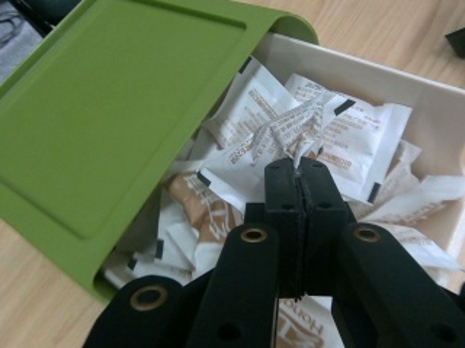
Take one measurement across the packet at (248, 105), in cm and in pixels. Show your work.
Physical span ≈ 4.2 cm
Edges: (216, 138), (275, 79)
Apparent span = √((275 − 216)² + (138 − 79)²) = 83 px
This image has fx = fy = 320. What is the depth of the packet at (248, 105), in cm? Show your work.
Depth = focal length × physical span / apparent span = 320 × 4.2 / 83 = 16.2 cm
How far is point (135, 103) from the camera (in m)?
0.143
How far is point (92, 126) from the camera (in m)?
0.142
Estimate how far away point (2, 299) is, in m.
0.258
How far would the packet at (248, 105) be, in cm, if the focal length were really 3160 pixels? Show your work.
Depth = focal length × physical span / apparent span = 3160 × 4.2 / 83 = 159.9 cm
